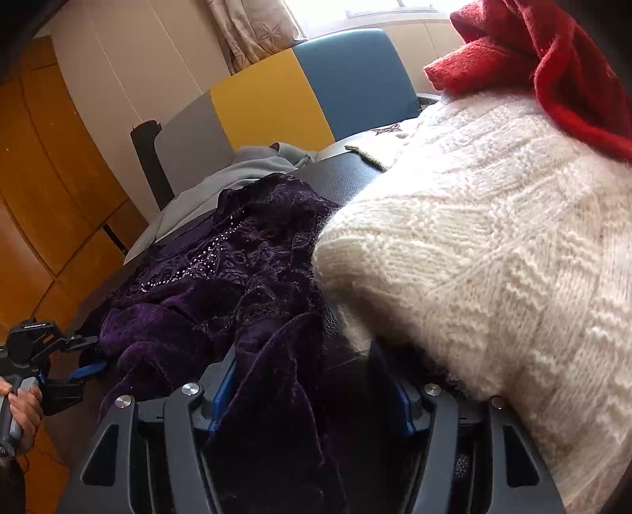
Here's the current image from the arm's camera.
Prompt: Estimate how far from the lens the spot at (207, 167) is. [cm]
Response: approx. 94.4 cm

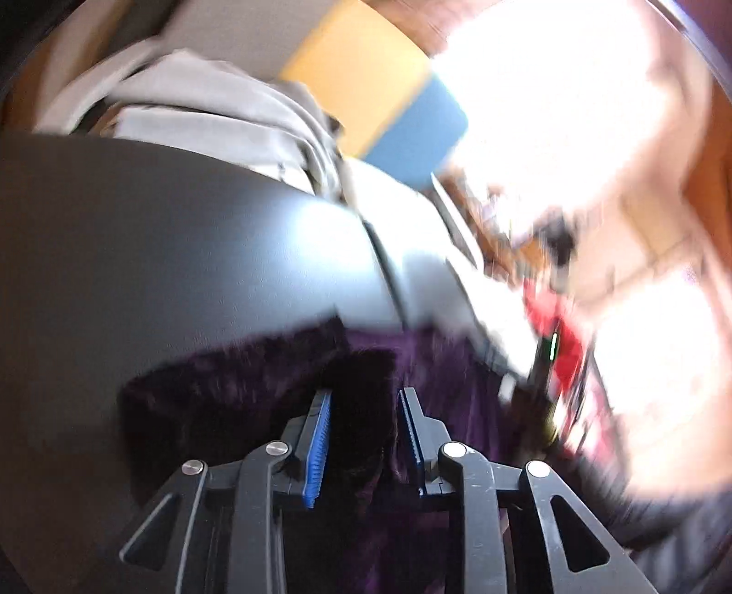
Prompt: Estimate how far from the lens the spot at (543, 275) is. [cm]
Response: approx. 203.8 cm

